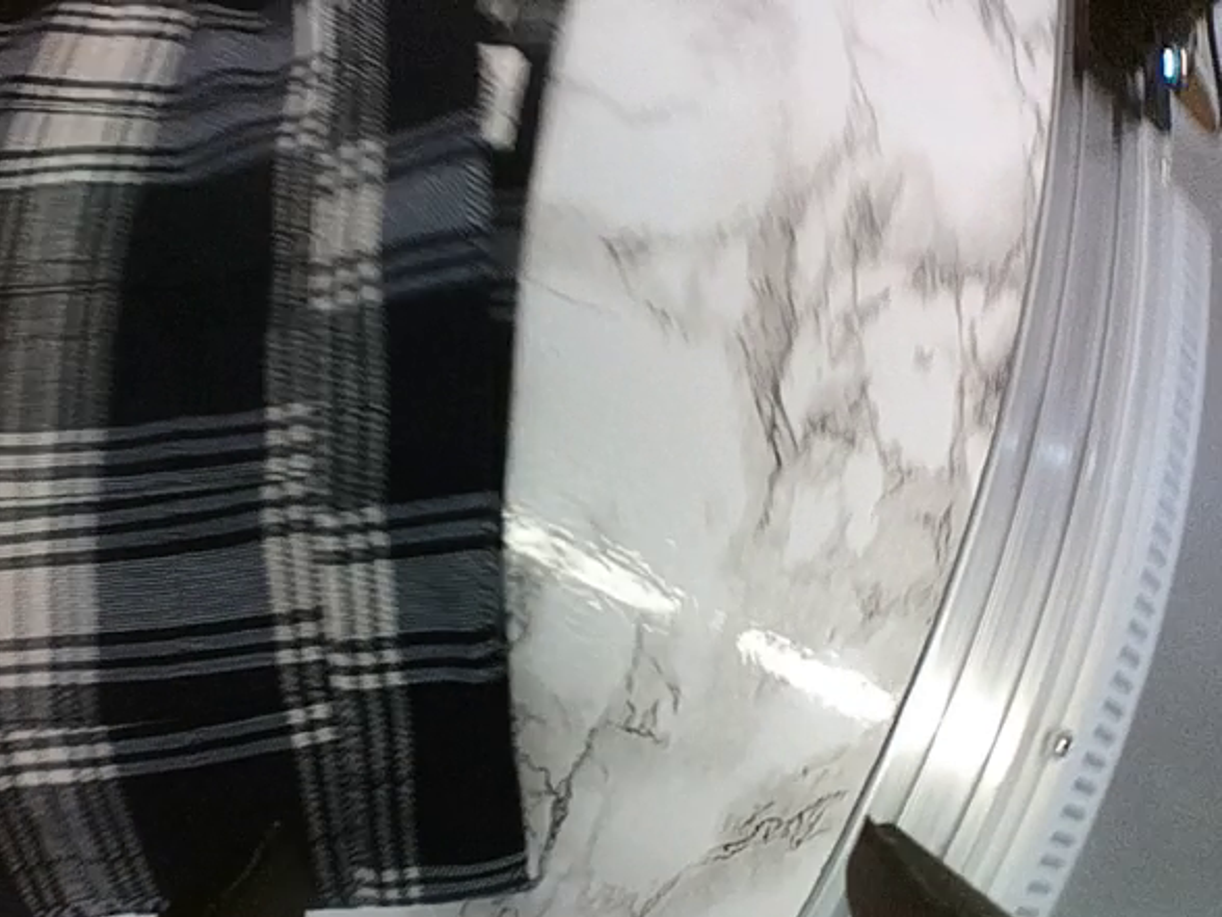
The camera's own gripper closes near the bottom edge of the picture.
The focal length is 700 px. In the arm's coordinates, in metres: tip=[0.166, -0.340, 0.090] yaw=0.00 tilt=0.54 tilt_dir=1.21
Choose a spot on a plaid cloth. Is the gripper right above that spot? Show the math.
Plaid cloth: pixel (129, 705)
Spot straight below the gripper: (516, 755)
Offset right in the image ≈ -0.095 m
Offset up in the image ≈ 0.012 m
Image right, in the arm's axes = (cos(yaw), sin(yaw)) = (cos(0.00), sin(0.00)) = (1.000, 0.000)
Image up, in the arm's axes = (-sin(yaw), cos(yaw)) = (0.000, 1.000)
Move = offset right × image right + offset up × image up = -0.095 × (1.000, 0.000) + 0.012 × (0.000, 1.000) = (-0.095, 0.012) m
Goal = tip + move = (0.166, -0.340) + (-0.095, 0.012) = (0.071, -0.328) m
Distance to move = √((-0.095)² + 0.012²) = 0.096 m
Lined up (within 0.02 m)? 0.096 ≥ 0.02, so no
